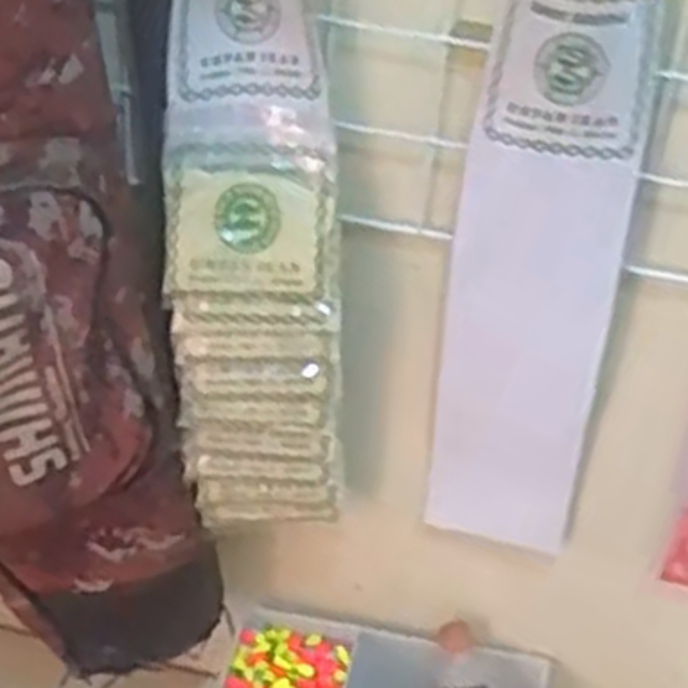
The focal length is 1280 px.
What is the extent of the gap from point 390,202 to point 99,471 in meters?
0.234

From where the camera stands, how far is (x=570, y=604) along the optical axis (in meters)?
0.891

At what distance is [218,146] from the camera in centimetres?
72.3

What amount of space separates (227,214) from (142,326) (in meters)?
0.081

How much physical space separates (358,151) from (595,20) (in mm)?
157

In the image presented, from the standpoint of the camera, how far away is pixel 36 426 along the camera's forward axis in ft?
2.391

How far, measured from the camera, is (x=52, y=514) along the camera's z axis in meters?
0.766

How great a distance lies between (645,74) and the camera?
65.5cm

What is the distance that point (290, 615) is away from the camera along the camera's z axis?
3.120 feet

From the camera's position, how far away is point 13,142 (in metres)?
0.664

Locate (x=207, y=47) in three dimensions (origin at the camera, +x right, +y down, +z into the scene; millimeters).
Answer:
(-73, -157, 693)

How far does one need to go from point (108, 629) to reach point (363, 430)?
0.224 metres

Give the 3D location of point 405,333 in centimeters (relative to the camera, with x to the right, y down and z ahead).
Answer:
(3.8, -0.6, 80.5)

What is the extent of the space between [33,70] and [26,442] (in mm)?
212

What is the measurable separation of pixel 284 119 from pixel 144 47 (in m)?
0.085

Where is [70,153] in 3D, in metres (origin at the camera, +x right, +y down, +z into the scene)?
(-0.143, -0.099, 0.673)

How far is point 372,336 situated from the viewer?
82.3 cm

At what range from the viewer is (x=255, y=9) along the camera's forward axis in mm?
693
